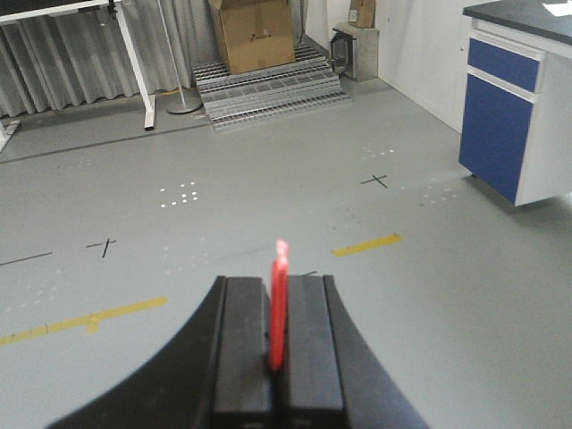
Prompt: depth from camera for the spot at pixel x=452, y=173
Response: About 6.8 feet.

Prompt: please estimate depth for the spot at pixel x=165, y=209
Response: About 6.9 feet.

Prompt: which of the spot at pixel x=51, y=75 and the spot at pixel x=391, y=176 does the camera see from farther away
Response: The spot at pixel x=51, y=75.

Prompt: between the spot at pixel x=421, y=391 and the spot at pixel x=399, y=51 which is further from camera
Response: The spot at pixel x=399, y=51.

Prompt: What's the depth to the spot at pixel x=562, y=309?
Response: About 4.5 feet.

